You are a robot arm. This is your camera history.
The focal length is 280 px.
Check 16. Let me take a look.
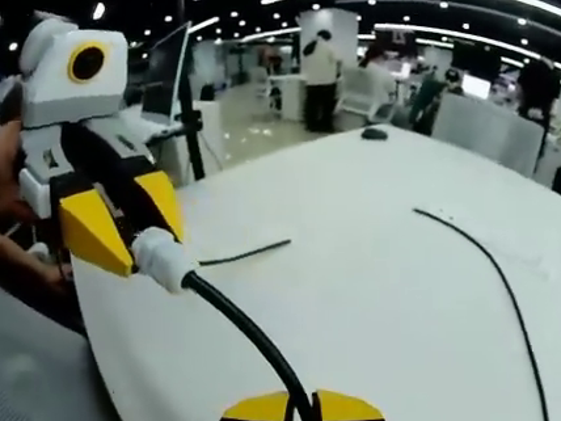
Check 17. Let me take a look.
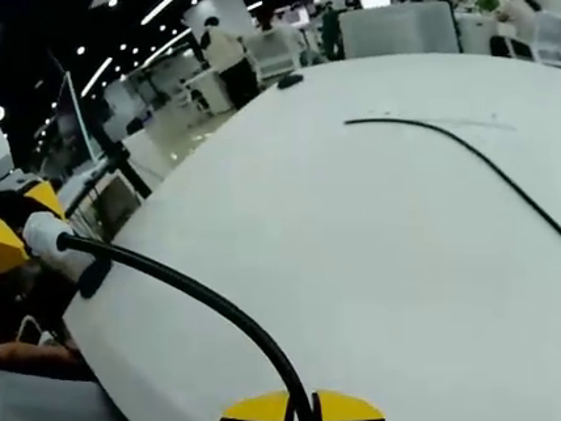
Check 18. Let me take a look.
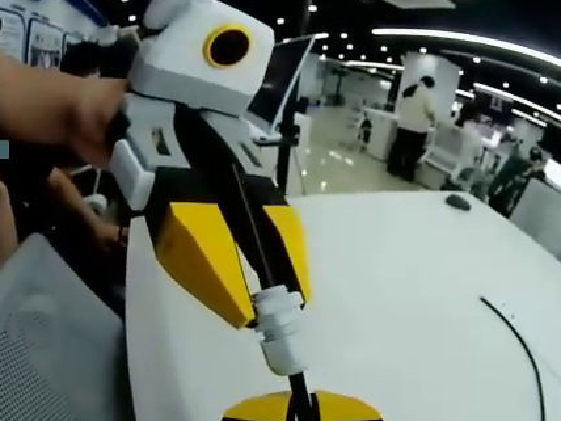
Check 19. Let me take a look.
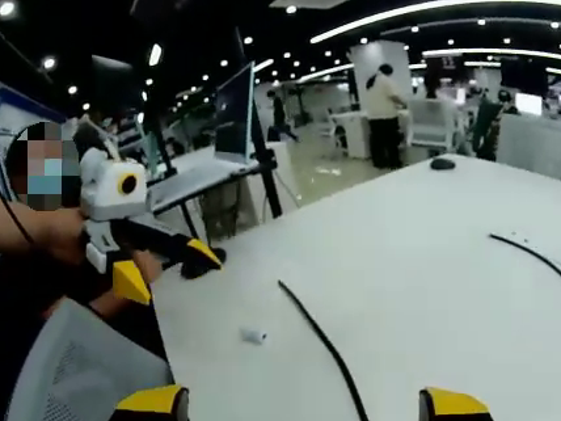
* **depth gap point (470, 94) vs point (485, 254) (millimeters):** 2696
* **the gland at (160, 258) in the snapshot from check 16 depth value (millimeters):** 103
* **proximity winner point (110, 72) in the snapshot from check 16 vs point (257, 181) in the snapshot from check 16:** point (110, 72) in the snapshot from check 16
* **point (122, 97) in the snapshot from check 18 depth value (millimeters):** 128
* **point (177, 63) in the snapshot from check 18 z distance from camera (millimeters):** 126
